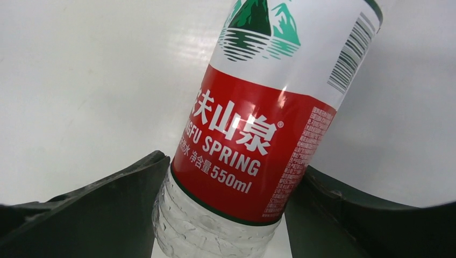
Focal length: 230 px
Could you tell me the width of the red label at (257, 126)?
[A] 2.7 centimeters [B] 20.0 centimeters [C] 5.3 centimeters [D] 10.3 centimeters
C
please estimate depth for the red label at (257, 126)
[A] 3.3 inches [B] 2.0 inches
A
